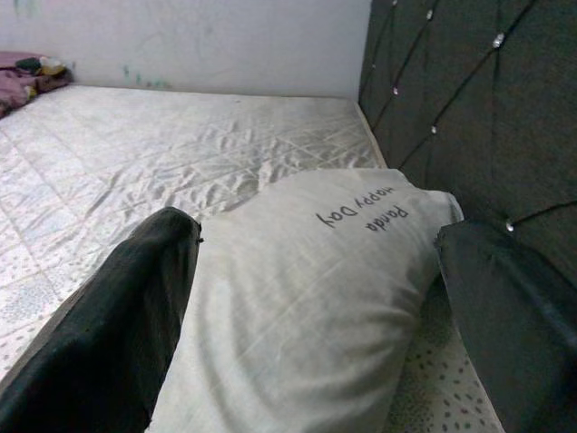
Q1. how far away is the point at (x=360, y=139) from the camera in this shot
In inches, please. Answer in a sentence.
A1. The picture puts the point at (x=360, y=139) at a depth of 41.1 in.

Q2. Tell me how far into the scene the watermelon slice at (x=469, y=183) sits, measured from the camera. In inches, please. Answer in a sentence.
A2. I can't see the watermelon slice here.

